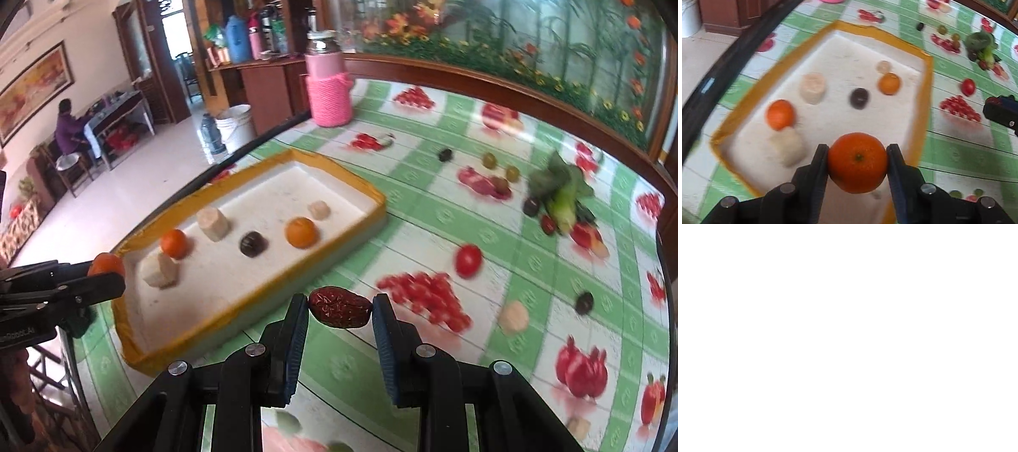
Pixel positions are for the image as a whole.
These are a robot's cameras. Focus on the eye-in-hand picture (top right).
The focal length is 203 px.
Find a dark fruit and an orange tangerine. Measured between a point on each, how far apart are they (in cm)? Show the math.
Dark fruit: at (859, 98), depth ≈ 25.9 cm
Orange tangerine: at (857, 162), depth ≈ 10.0 cm
Gap across the image ≈ 3.2 cm
Depth gap = 25.9 - 10.0 = 15.9 cm
Distance = √(gap across the image² + depth gap²) = √(3.2² + 15.9²) = 16.2 cm
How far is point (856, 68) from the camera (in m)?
0.318
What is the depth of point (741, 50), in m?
0.279
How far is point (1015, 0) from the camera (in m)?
1.021
